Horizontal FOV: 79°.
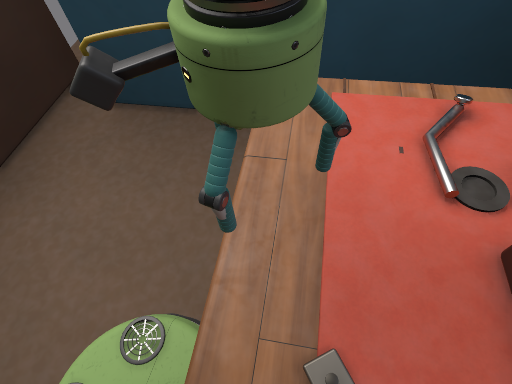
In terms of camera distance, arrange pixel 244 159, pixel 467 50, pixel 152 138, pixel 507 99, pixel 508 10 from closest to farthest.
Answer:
pixel 244 159 < pixel 507 99 < pixel 508 10 < pixel 467 50 < pixel 152 138

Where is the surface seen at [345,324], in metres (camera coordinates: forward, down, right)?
(0.426, 0.183, 0.124)

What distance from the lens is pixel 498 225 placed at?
0.501 metres

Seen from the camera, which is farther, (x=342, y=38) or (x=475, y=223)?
(x=342, y=38)

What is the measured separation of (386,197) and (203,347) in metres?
0.384

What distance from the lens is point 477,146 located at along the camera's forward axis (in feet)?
1.970

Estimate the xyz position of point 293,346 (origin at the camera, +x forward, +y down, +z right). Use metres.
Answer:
(0.420, 0.211, 0.051)

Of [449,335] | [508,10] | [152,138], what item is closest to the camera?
[449,335]

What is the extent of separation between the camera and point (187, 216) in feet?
4.822

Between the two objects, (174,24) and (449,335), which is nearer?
(174,24)

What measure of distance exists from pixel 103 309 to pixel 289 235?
1059mm

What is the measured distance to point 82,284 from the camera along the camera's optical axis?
130.1cm

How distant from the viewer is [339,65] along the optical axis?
151.4 cm

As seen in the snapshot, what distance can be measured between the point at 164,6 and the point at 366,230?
1.439 metres

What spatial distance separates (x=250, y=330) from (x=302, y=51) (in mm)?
390

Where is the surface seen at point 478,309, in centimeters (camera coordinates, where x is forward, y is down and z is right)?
(42.8, 16.4, 31.0)

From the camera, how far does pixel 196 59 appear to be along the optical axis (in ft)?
0.493

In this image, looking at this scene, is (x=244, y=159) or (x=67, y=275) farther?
(x=67, y=275)

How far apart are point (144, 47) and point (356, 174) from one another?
1491mm

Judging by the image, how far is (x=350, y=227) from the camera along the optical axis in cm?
51.3

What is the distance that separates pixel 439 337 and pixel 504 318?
9.7cm

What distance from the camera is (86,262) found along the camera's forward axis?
1358mm

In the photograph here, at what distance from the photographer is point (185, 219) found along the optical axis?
1461mm
